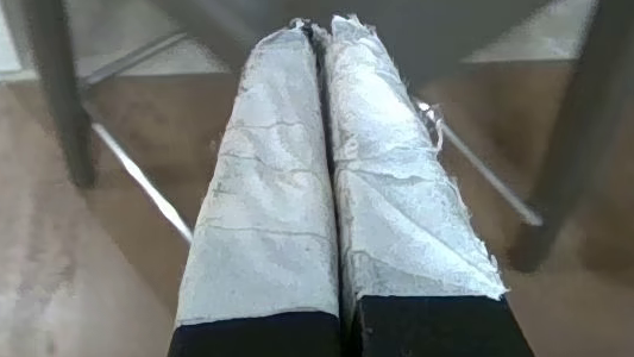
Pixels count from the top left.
camera-to-surface at column 445, row 10 distance: 40cm
point-to-point distance the surface at column 616, row 51–the surface at column 445, row 10: 31cm
the surface at column 479, row 176 z distance from camera: 106cm
the surface at column 527, row 287 distance from lens: 99cm
farther from camera (the surface at column 538, row 31 vs the surface at column 616, row 51): the surface at column 538, row 31
estimated depth of the surface at column 51, row 296: 93cm
